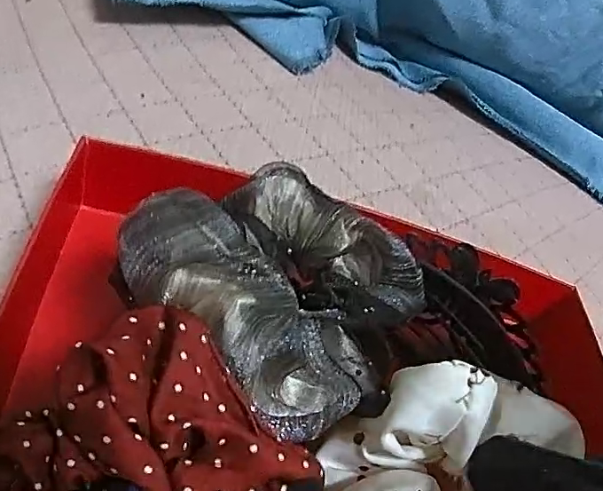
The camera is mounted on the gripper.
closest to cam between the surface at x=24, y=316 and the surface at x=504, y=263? the surface at x=24, y=316
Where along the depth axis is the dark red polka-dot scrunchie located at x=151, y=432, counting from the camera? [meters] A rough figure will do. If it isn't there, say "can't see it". ~0.11 meters
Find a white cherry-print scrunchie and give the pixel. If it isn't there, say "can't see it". x=434, y=450
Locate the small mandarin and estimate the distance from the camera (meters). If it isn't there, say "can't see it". can't see it
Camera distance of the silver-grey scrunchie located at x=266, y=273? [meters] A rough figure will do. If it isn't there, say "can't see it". ~0.14 meters
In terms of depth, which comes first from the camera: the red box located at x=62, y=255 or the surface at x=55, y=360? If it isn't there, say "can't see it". the surface at x=55, y=360
